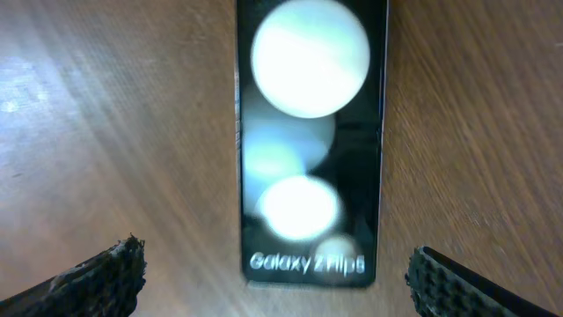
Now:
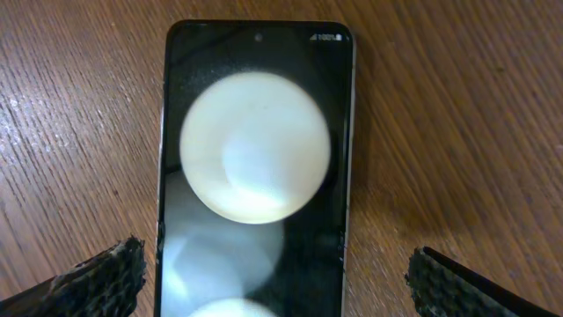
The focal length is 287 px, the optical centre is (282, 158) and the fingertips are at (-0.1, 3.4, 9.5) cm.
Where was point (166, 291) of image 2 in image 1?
[247, 176]
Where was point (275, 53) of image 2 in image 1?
out of view
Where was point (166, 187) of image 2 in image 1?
[243, 94]
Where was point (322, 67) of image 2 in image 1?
out of view
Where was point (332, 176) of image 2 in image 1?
[370, 82]
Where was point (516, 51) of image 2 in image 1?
out of view
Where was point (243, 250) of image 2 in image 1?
[303, 138]
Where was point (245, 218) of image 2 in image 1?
[304, 114]
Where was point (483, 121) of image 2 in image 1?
[493, 27]
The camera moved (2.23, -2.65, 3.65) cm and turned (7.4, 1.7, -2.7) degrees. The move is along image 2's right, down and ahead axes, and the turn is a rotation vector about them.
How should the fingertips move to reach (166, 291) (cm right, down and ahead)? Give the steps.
Same point in image 1: (247, 176)
Lens distortion: small
Without the rotation = (247, 176) rotated by (-7.4, -1.7, 2.7) degrees = (236, 212)
Shift in y = 212 - 291 = -79 px
Pixels from centre = 212 - 158 = 54 px
Depth = (focal length · move down - pixels from centre · move ahead) / shift = (287 · (-2.65) - 54 · 3.65) / (-79) = (-760.55 - 197.1) / (-79) = -957.65 / (-79) = 12.1 cm
Right of the camera = (x - centre x) · depth / focal length = (166 - 282) · 12.1 / 287 = -4.9 cm
Down from the camera = (y - centre y) · depth / focal length = (291 - 158) · 12.1 / 287 = 5.6 cm
Offset = (right, down, depth) - fingertips = (-4.9, 5.6, 12.1) - (-0.1, 3.4, 9.5) = (-4.8, 2.2, 2.6) cm
Would closing now pinch that exact spot? no
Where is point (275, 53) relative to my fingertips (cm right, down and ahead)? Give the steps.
Same point in image 1: out of view, so can't triangulate
Depth by eye ≈ 11.1 cm
Right of the camera = (x - centre x) · depth / focal length = (275 - 282) · 11.1 / 287 = -0.3 cm
Down from the camera = (y - centre y) · depth / focal length = (53 - 158) · 11.1 / 287 = -4.1 cm
Offset = (right, down, depth) - fingertips = (-0.3, -4.1, 11.1) - (-0.1, 3.4, 9.5) = (-0.2, -7.5, 1.6) cm
Would closing now pinch that exact spot? no
